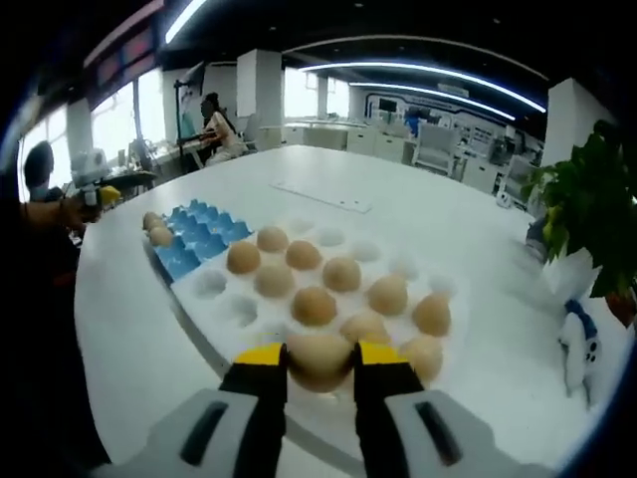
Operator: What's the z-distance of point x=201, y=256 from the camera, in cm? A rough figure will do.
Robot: Estimated at 25 cm.
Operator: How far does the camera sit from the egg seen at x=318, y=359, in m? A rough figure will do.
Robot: About 0.09 m.
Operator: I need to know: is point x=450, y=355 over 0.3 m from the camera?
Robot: nope
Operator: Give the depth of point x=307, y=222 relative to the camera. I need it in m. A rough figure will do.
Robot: The depth is 0.32 m.
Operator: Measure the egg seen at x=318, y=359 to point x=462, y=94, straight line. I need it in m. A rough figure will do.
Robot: Straight line: 6.87 m.
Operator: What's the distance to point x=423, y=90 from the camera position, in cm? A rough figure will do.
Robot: It's 443 cm away.
